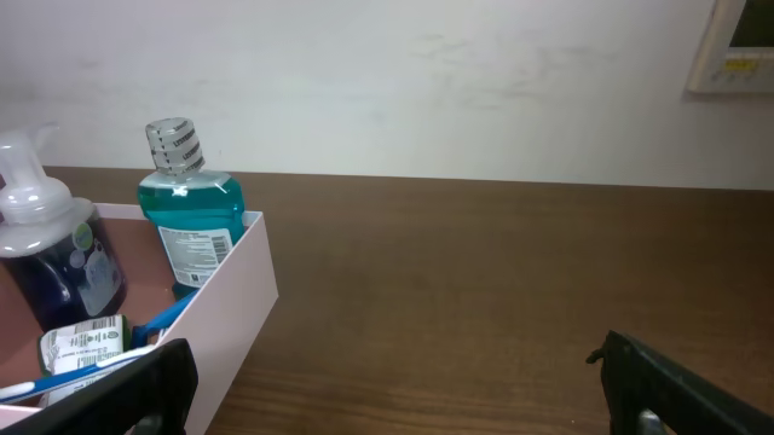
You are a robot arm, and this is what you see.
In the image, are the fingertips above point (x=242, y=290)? no
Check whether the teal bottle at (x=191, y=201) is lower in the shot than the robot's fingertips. no
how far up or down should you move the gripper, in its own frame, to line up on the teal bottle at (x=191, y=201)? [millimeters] down: 36 mm
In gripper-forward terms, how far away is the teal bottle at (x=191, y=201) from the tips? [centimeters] 18.7 cm
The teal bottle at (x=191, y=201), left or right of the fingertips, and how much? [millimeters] left: 139 mm
